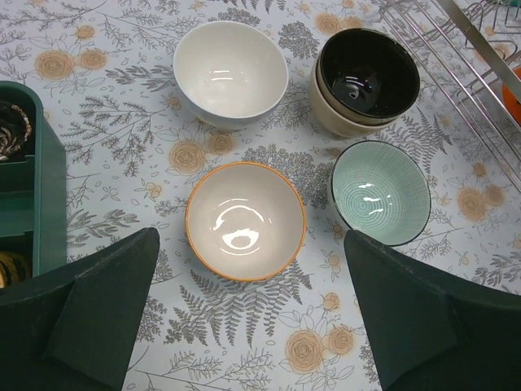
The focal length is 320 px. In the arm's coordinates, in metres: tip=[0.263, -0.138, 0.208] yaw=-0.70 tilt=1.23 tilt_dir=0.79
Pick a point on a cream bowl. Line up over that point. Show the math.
Cream bowl: pixel (337, 124)
Where the gripper would land: (216, 271)
Offset right in the image ~ 0.122 m
Offset up in the image ~ 0.159 m
Image right, in the arm's axes = (cos(yaw), sin(yaw)) = (cos(-0.70), sin(-0.70)) = (0.765, -0.644)
Image up, in the arm's axes = (-sin(yaw), cos(yaw)) = (0.644, 0.765)
Move = offset right * image right + offset up * image up = 0.122 * (0.765, -0.644) + 0.159 * (0.644, 0.765) = (0.196, 0.043) m
Goal = tip + move = (0.263, -0.138) + (0.196, 0.043) = (0.459, -0.095) m
Distance to move = sqrt(0.196**2 + 0.043**2) = 0.201 m
Lined up before moving (within 0.02 m)? 0.201 >= 0.02, so no
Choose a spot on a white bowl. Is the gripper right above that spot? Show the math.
White bowl: pixel (230, 69)
Where the gripper would land: (216, 271)
Offset right in the image ~ 0.007 m
Offset up in the image ~ 0.227 m
Image right, in the arm's axes = (cos(yaw), sin(yaw)) = (cos(-0.70), sin(-0.70)) = (0.765, -0.644)
Image up, in the arm's axes = (-sin(yaw), cos(yaw)) = (0.644, 0.765)
Move = offset right * image right + offset up * image up = 0.007 * (0.765, -0.644) + 0.227 * (0.644, 0.765) = (0.152, 0.169) m
Goal = tip + move = (0.263, -0.138) + (0.152, 0.169) = (0.415, 0.031) m
Distance to move = sqrt(0.152**2 + 0.169**2) = 0.227 m
Lined up (within 0.02 m)? 0.227 >= 0.02, so no
